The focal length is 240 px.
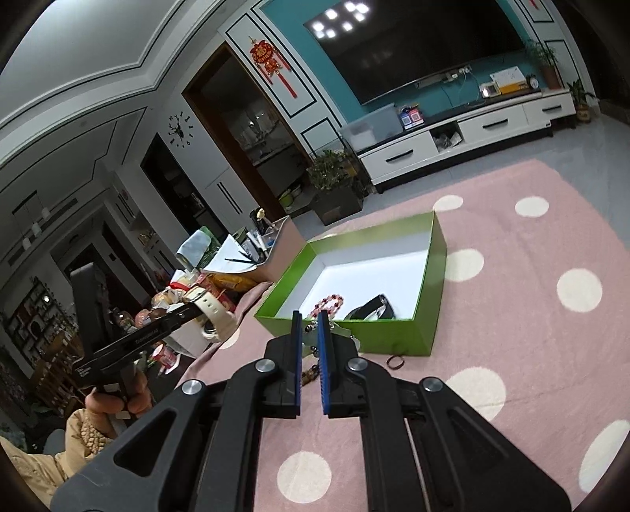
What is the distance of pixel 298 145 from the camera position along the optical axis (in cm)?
220.2

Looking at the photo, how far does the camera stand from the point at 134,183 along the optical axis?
305.0cm

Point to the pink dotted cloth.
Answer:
(532, 315)

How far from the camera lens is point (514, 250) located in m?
0.261

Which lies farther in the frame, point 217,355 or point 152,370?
point 152,370

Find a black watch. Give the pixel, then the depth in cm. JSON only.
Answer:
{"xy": [372, 311], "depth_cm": 34.3}

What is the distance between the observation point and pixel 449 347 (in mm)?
232

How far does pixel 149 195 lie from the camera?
10.667 ft

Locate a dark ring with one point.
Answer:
[395,361]

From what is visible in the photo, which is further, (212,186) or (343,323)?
(212,186)

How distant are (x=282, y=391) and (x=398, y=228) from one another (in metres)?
0.364

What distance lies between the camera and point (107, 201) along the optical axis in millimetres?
3250

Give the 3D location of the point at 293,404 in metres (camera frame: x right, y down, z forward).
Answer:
(-0.006, 0.046, 0.065)

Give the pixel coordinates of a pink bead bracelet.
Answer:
(329,305)

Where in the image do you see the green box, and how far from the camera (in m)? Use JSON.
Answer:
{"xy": [431, 272], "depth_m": 0.268}

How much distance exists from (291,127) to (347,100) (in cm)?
60.4

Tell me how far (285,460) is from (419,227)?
0.392 meters

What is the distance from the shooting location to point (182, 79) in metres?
2.005

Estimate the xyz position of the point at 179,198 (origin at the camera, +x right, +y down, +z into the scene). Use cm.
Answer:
(-232.7, -101.4, 374.1)

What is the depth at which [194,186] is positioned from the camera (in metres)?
3.020

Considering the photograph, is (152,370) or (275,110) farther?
(275,110)

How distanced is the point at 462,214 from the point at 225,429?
1.611 ft
